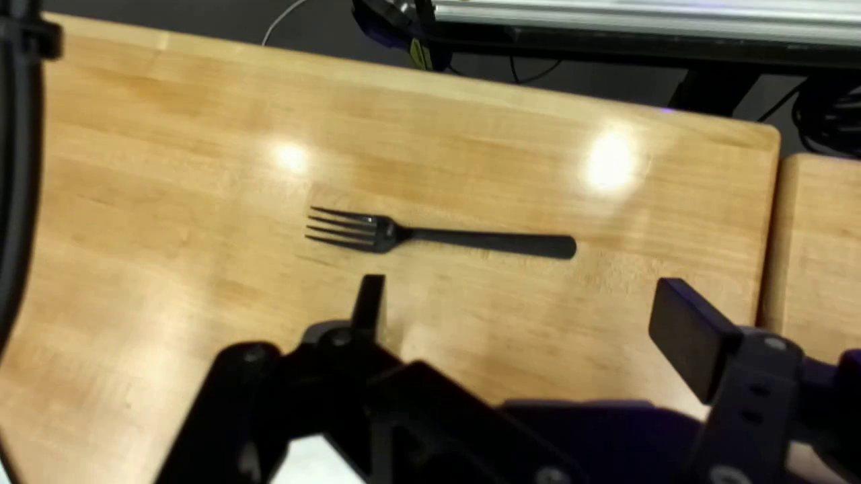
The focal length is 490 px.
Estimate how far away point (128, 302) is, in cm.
32.7
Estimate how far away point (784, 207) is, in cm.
27.4
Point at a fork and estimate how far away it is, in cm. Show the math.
Pixel: (375, 234)
Edge pixels: (307, 225), (573, 255)
Apparent size = √((573 - 307)² + (255 - 225)²) = 268 px
Physical size ≈ 16.7 cm
Depth = focal length × physical size / apparent size = 490 × 16.7 / 268 = 30.5 cm
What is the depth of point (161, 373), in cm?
31.0
